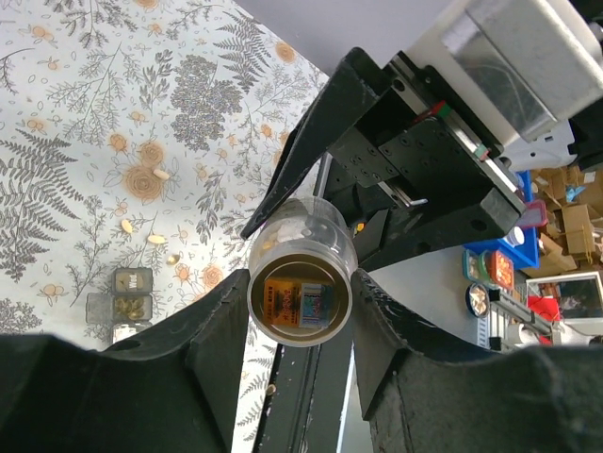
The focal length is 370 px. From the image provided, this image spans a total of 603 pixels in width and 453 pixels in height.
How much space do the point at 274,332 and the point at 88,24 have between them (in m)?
0.50

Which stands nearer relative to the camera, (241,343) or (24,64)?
(241,343)

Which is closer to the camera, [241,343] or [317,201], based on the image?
[241,343]

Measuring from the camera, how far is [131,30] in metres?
0.48

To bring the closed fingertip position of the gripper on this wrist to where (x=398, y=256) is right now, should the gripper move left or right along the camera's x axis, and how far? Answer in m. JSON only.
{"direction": "right", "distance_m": 0.053}

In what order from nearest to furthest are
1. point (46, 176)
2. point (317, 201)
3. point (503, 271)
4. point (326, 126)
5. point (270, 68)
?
point (326, 126), point (317, 201), point (46, 176), point (270, 68), point (503, 271)

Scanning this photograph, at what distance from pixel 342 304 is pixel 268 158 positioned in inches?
17.85

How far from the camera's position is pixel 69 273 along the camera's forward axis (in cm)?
37.4

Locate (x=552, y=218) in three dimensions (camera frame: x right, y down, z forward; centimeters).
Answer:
(205.7, -9.4, 299.6)

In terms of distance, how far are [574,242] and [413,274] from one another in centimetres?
294.9

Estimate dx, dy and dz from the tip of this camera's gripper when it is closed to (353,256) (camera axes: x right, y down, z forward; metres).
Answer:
(0.025, -0.008, 0.015)

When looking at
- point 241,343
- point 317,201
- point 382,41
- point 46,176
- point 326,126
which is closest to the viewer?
point 241,343

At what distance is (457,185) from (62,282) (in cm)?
37.9

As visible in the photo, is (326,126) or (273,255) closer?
(273,255)

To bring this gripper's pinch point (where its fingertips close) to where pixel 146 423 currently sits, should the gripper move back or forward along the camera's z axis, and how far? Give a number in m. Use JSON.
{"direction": "back", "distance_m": 0.091}

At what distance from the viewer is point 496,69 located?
99mm

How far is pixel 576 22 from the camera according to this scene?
90 mm

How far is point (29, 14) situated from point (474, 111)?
0.50 m

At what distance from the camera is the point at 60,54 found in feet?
1.39

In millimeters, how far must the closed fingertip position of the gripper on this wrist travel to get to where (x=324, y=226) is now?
27

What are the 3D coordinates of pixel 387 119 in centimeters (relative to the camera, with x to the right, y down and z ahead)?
(4.2, -5.4, 18.0)

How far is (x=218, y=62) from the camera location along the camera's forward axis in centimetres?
55.6

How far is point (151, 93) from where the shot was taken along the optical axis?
47.8 centimetres

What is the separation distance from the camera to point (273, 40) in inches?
25.19

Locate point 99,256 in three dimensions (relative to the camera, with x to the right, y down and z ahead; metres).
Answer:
(-0.220, 0.028, 0.394)

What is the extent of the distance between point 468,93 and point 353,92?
4.7 cm

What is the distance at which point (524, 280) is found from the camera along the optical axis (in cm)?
263.1
